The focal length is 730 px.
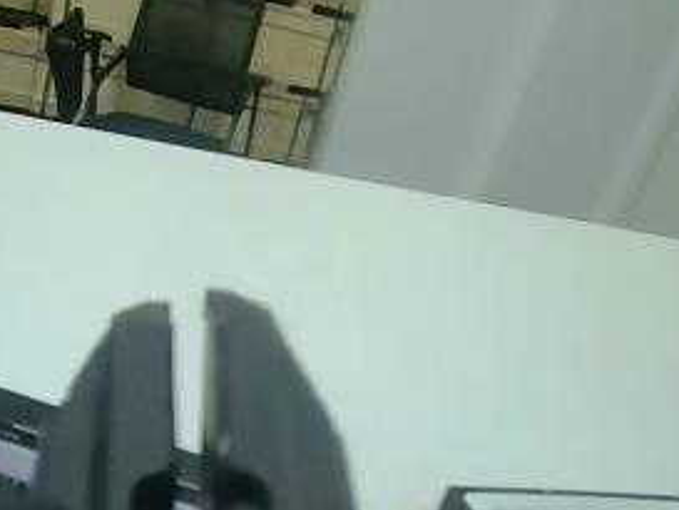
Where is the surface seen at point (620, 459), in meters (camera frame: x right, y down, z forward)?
(0.124, 0.092, 0.347)

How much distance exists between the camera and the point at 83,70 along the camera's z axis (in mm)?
2314

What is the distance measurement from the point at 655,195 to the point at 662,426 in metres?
2.80

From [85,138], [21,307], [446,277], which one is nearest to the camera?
[21,307]

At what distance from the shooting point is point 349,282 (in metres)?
0.47

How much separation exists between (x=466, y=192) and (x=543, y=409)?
264.7 centimetres

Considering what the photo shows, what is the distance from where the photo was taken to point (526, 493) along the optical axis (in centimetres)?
24.1

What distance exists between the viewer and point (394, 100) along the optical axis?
282.0 centimetres

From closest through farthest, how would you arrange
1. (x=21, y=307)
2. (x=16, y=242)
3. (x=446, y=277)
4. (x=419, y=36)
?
(x=21, y=307), (x=16, y=242), (x=446, y=277), (x=419, y=36)

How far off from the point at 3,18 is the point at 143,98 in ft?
2.00

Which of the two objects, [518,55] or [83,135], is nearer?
[83,135]

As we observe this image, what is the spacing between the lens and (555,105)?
9.638 feet

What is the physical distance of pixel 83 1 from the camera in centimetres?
263.4

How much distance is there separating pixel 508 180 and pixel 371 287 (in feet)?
8.56

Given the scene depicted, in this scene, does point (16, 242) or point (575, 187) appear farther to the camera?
point (575, 187)

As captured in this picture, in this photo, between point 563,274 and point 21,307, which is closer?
point 21,307

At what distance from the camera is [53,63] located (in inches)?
89.77

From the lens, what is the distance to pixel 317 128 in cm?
294.3

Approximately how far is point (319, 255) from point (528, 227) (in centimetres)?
31.4

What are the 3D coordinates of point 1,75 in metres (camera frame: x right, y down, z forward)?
(-1.158, -0.628, 2.489)

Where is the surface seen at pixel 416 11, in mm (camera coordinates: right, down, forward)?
(241, -808, 2743)

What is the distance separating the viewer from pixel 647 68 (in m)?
2.96

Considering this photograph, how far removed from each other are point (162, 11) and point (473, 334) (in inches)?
90.06
